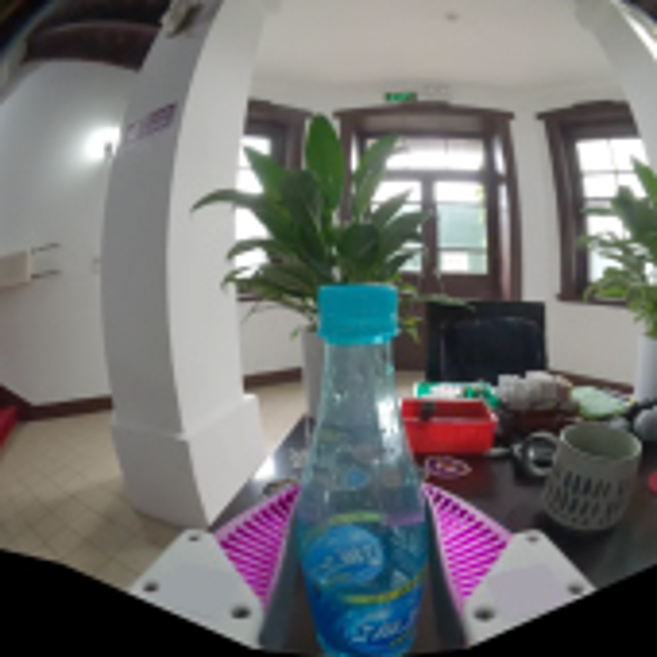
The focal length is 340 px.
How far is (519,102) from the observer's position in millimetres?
2596

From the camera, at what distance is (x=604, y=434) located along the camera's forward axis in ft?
0.843

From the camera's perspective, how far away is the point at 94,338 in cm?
242.0

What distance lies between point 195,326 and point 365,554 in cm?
121.2

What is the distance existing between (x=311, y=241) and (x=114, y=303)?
1.023 m

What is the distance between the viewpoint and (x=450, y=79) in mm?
2708

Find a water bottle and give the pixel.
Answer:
(361, 485)

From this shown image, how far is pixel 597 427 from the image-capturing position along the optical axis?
265mm

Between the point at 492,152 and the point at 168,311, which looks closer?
the point at 168,311

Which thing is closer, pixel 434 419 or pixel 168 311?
pixel 434 419

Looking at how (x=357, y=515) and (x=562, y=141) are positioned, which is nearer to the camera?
(x=357, y=515)

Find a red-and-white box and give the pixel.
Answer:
[450,419]

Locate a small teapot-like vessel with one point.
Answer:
(539,457)

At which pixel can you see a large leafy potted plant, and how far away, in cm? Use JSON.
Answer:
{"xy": [314, 214], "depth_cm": 45.4}

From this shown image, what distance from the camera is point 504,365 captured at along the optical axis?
93.6 centimetres

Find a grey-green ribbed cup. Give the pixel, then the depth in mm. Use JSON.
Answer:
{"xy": [593, 477], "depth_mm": 203}

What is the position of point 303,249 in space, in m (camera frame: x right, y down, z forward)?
(-0.042, -0.128, 0.533)

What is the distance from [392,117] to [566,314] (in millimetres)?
2717

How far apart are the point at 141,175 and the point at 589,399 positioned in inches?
58.73

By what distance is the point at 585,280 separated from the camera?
8.516 feet

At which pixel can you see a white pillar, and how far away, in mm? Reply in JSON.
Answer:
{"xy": [191, 253], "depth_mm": 1139}

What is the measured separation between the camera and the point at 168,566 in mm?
69

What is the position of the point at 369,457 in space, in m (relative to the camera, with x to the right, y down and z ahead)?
(0.012, 0.041, 0.100)
